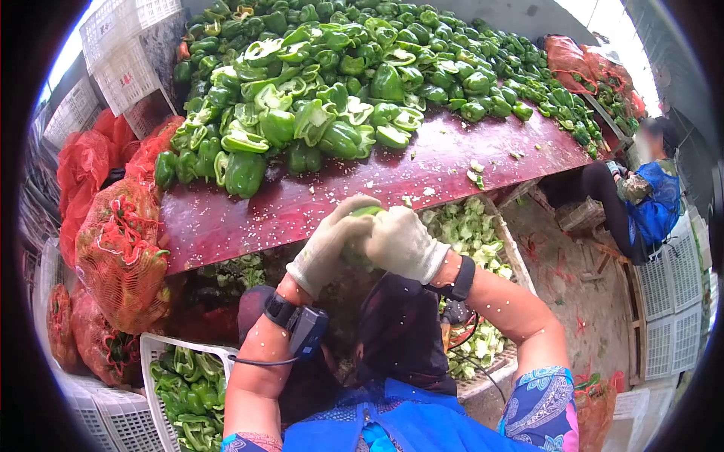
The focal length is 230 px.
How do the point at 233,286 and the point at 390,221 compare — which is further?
the point at 233,286

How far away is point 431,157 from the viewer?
590 millimetres

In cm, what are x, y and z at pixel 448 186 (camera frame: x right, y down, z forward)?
(18.3, -8.4, 55.1)

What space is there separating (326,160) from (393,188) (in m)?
0.18

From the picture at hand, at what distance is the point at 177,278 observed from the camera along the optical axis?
0.52m

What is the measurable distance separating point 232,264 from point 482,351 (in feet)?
2.88

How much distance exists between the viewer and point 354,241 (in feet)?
0.98

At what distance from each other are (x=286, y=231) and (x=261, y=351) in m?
0.26

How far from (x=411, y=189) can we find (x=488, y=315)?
33.8 cm

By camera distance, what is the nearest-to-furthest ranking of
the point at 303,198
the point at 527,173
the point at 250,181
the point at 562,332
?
the point at 562,332 < the point at 250,181 < the point at 303,198 < the point at 527,173

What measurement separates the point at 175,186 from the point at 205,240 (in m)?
0.24

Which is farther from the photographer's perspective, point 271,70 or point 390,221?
point 271,70

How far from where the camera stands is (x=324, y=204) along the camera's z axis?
19.41 inches

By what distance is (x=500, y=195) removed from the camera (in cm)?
89.7

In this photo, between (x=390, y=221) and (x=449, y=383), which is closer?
(x=390, y=221)

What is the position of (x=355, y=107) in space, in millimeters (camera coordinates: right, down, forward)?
(-48, -294, 548)

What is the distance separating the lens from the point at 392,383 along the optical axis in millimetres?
341

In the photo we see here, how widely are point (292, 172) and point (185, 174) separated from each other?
308mm

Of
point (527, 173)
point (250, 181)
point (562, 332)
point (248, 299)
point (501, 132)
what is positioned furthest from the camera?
point (501, 132)

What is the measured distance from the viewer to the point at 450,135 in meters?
0.64

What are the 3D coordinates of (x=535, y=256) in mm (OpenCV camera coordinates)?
(733, 164, 860)

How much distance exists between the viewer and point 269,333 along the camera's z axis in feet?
0.85

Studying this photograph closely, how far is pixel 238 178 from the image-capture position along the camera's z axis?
42.5 cm
